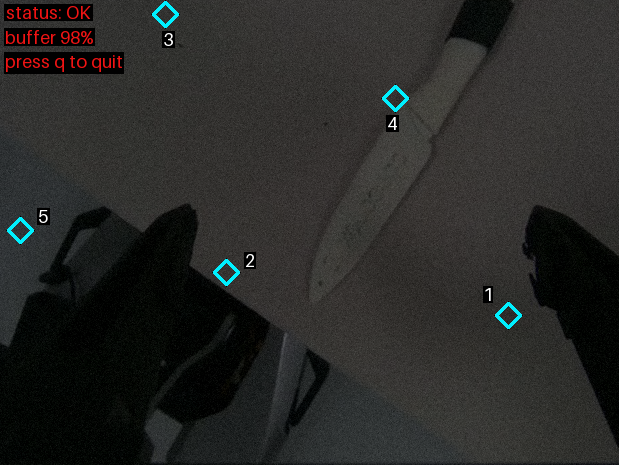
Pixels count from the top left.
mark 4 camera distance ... 0.23 meters
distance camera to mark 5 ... 1.14 meters
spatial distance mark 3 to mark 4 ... 0.14 meters
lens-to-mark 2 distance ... 0.25 meters
